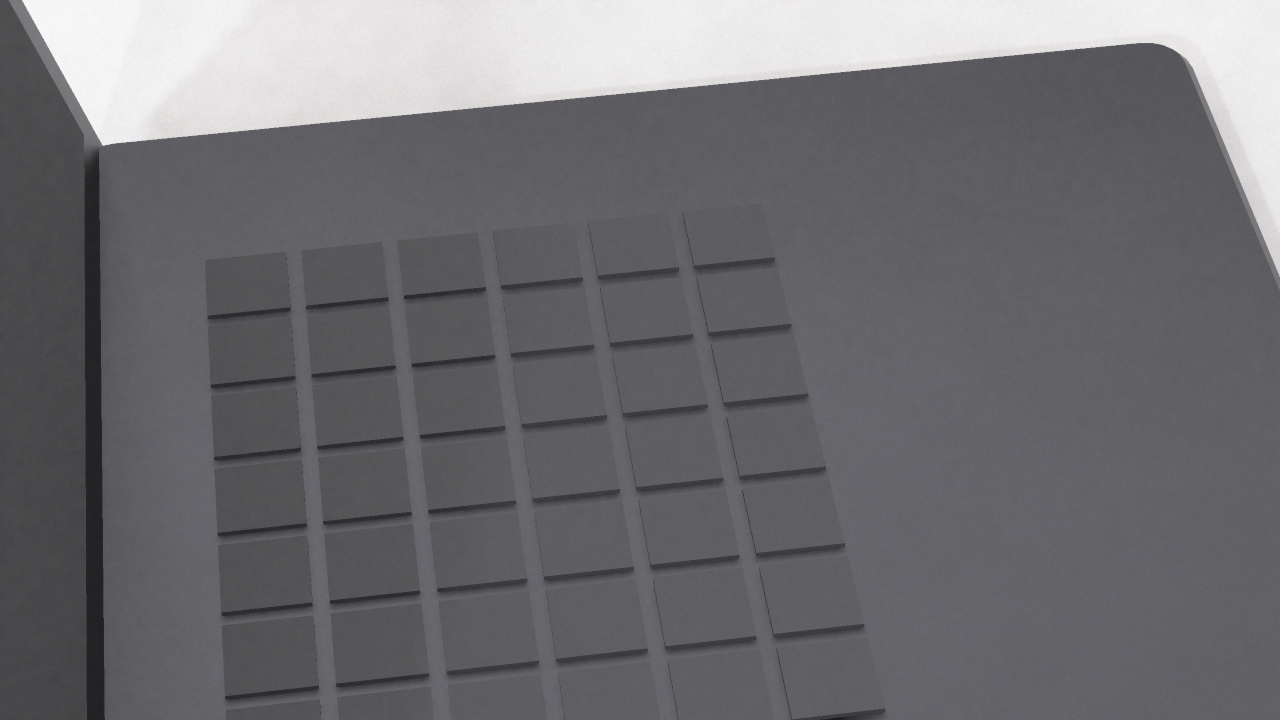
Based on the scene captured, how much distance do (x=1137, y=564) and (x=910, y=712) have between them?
0.054m

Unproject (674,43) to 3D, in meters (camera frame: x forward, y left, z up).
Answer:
(0.664, -0.008, 0.069)

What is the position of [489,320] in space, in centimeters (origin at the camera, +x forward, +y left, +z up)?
(58.4, 2.9, 0.8)

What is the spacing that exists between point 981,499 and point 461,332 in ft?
0.347

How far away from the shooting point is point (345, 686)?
1.710ft

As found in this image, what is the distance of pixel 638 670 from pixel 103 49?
8.74 inches

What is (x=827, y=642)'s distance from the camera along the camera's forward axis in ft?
1.723

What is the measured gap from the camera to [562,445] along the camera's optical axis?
560mm

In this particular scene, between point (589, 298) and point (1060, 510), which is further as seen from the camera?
point (589, 298)

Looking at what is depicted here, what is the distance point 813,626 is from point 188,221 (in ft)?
0.532

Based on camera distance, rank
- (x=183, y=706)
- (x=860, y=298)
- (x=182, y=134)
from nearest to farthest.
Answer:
(x=183, y=706) < (x=860, y=298) < (x=182, y=134)

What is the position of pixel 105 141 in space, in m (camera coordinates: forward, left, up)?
(0.643, 0.113, 0.046)

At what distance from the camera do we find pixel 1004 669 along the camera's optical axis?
0.522 meters

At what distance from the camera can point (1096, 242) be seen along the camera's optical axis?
0.598 meters

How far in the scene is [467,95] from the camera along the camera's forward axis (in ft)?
2.140

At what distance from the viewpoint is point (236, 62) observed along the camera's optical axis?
662mm

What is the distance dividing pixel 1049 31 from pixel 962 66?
0.036 metres

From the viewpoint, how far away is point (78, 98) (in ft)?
2.145

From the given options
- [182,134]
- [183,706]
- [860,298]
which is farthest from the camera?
[182,134]

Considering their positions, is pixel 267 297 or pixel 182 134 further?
pixel 182 134

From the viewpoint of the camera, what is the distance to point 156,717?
1.696 ft

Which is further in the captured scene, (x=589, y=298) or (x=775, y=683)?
(x=589, y=298)
